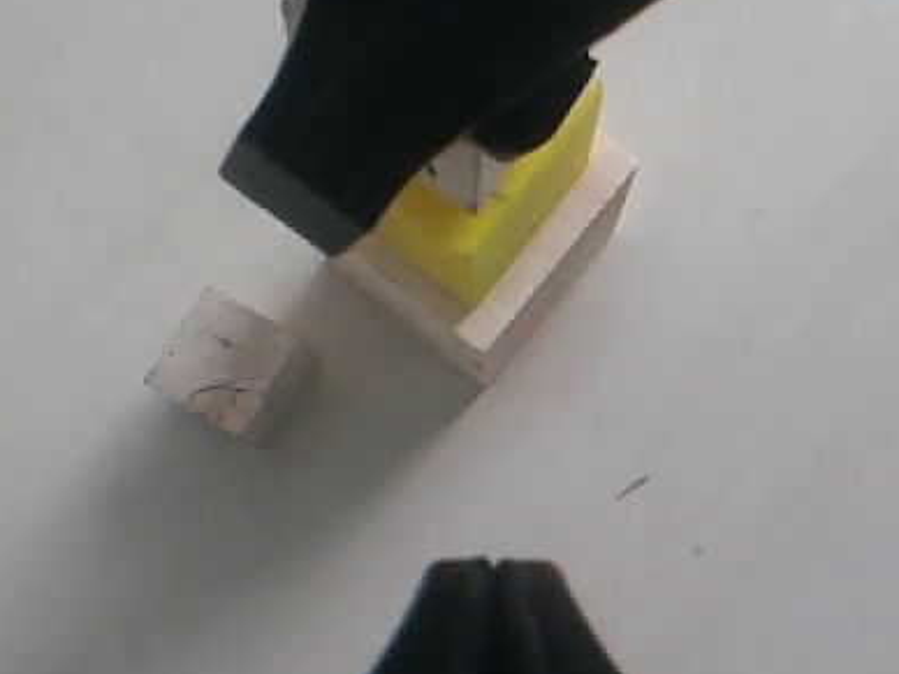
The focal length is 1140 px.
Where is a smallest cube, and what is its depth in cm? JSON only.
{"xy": [230, 364], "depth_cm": 38.7}
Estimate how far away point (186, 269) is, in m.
0.432
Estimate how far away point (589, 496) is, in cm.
41.6
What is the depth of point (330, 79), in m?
0.154
